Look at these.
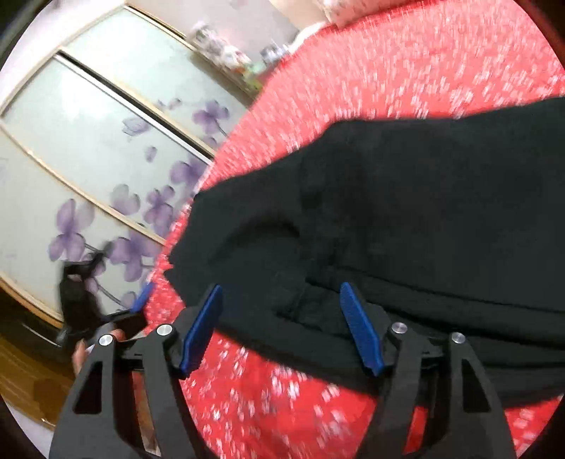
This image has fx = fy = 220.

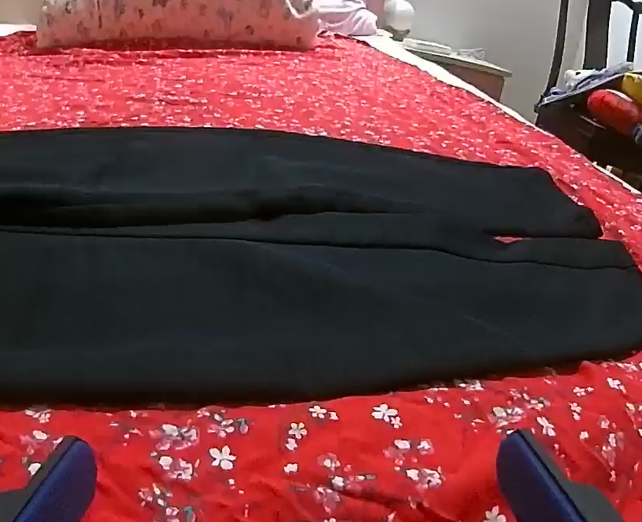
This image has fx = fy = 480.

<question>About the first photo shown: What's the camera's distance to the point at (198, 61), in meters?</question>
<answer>Approximately 1.496 m.</answer>
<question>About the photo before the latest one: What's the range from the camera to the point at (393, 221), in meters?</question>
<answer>Approximately 0.147 m.</answer>
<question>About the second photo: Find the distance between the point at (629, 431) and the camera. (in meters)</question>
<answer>Approximately 0.185 m.</answer>
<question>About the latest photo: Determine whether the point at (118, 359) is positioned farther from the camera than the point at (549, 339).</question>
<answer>No.</answer>
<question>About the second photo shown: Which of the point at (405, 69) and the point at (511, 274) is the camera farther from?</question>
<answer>The point at (405, 69).</answer>
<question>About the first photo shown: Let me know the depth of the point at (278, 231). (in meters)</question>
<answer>Approximately 0.233 m.</answer>
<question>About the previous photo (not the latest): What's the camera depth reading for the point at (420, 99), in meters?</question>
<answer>Approximately 0.197 m.</answer>
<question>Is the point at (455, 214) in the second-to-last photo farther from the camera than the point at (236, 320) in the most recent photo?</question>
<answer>No.</answer>
